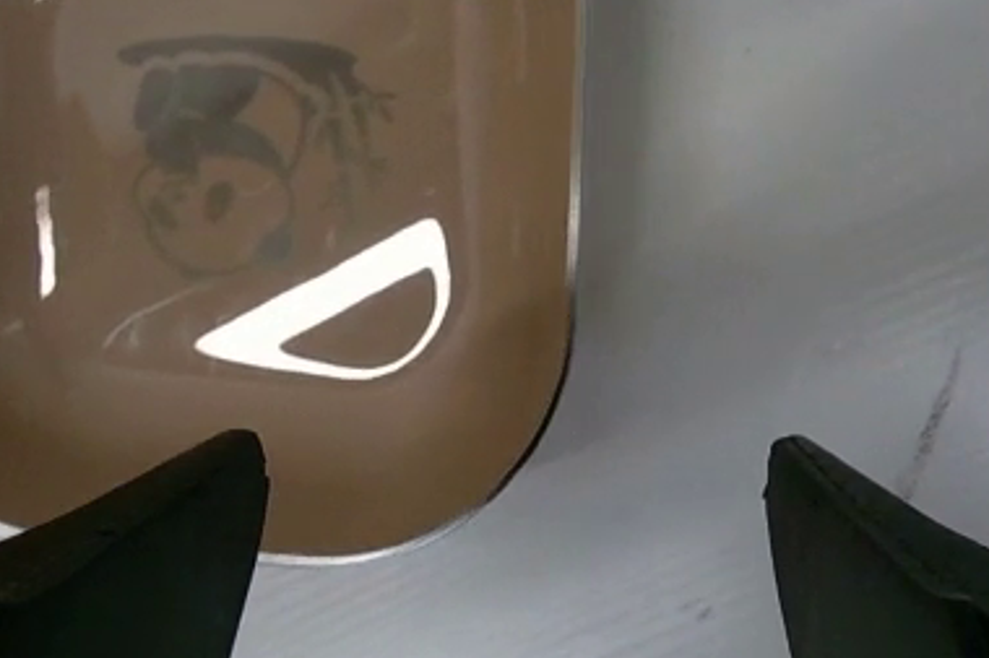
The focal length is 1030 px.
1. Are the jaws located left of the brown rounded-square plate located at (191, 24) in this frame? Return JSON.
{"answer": false}
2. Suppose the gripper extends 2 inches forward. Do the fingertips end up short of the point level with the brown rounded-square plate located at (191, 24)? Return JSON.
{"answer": true}
